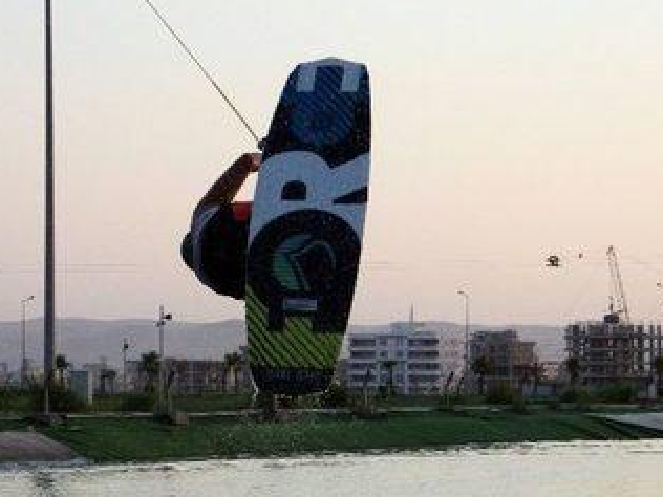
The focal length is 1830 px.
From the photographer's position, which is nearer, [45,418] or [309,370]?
[309,370]

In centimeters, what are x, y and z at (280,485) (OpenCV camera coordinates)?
(-159, 734, 5636)

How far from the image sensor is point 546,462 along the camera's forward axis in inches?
2882

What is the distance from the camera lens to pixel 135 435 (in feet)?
233

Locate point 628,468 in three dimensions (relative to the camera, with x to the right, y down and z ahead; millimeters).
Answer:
(11272, 8375, 69743)

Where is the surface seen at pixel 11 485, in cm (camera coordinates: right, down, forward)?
(-939, 696, 5316)

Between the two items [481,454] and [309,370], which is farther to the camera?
[481,454]

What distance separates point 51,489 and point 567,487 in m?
16.2

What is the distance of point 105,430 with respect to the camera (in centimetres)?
7086

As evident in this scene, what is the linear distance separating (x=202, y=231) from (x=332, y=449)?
63.4 meters

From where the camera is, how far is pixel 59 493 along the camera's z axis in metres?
50.3

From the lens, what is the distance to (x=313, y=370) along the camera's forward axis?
574 inches

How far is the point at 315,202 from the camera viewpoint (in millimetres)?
13315

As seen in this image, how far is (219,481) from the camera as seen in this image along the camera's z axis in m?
57.0

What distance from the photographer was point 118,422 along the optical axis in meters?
73.8

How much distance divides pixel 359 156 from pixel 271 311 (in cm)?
161

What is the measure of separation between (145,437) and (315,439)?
1021cm

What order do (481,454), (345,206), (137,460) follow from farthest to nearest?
1. (481,454)
2. (137,460)
3. (345,206)

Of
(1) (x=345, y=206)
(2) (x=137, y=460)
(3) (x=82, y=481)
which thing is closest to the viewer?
(1) (x=345, y=206)

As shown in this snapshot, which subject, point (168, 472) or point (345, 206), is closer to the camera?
point (345, 206)

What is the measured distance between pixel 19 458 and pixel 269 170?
174 feet

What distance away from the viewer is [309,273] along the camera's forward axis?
45.6 feet

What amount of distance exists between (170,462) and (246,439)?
7936 mm
